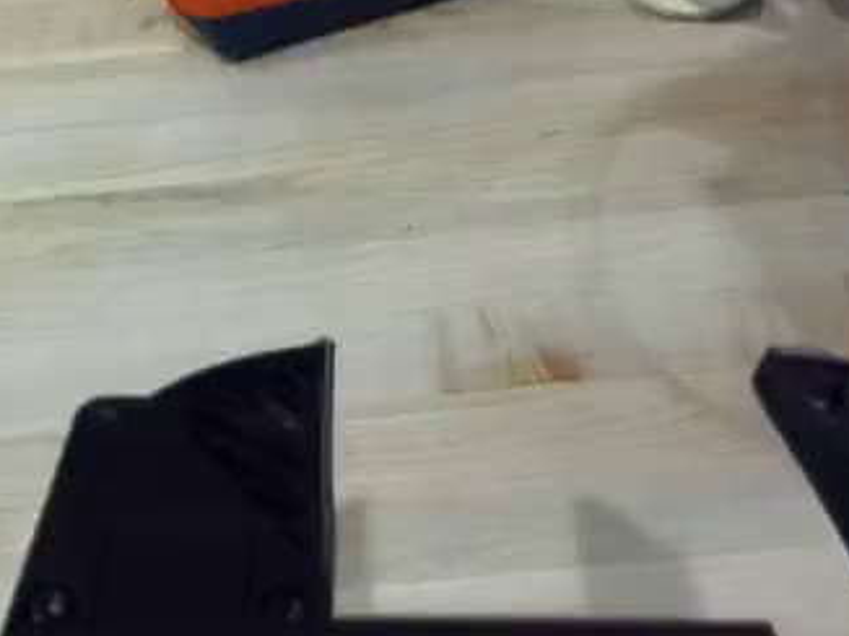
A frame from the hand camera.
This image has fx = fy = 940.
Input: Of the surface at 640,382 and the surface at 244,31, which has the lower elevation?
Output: surface at 640,382
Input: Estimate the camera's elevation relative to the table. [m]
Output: 0.481
